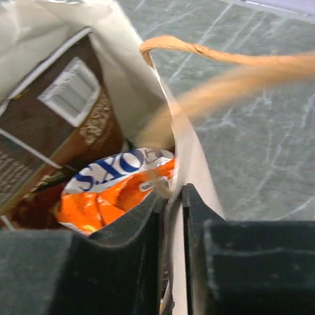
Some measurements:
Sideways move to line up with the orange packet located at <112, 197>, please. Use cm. 5.4cm left, roughly.
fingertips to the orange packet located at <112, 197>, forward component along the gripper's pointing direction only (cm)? Estimated 1.9cm.
